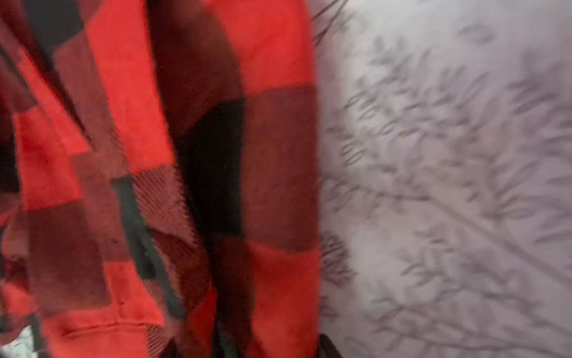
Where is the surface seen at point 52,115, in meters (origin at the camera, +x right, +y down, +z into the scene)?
(-0.086, -0.022, 0.098)

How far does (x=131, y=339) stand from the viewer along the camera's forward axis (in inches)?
4.34

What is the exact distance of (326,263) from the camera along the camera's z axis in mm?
93

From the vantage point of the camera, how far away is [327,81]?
80 mm

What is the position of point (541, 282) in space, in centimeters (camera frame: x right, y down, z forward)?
(5.6, 2.2, 7.2)

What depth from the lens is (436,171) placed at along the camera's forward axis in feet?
0.247

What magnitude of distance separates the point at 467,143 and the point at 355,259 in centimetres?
3.9

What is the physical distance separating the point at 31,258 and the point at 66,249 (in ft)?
0.054

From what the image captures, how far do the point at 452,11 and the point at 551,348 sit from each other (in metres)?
0.074

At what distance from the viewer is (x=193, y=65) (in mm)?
81

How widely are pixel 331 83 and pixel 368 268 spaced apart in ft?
0.163

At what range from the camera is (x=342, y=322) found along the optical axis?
95 mm

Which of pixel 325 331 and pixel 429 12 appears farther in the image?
pixel 325 331

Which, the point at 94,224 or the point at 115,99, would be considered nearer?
the point at 115,99

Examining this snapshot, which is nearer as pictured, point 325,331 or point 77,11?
point 77,11

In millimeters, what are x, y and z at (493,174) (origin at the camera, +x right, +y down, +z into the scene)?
(45, -1, 71)

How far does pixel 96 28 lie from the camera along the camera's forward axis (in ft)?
0.250

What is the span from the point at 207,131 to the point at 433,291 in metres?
0.074

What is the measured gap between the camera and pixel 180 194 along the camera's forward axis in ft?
0.261

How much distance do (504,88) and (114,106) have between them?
0.312 feet

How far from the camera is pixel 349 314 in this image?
0.305 feet
